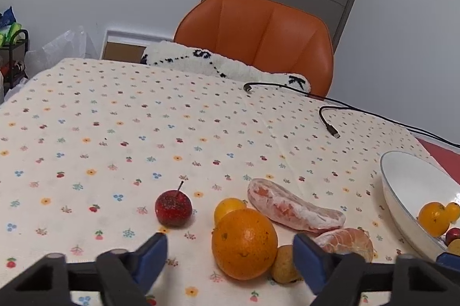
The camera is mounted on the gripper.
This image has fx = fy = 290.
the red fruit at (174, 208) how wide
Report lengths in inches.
1.0
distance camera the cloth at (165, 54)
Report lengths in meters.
0.733
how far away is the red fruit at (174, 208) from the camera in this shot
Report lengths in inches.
7.5
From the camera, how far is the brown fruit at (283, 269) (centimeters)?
17.4
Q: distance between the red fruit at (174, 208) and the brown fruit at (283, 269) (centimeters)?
8.1
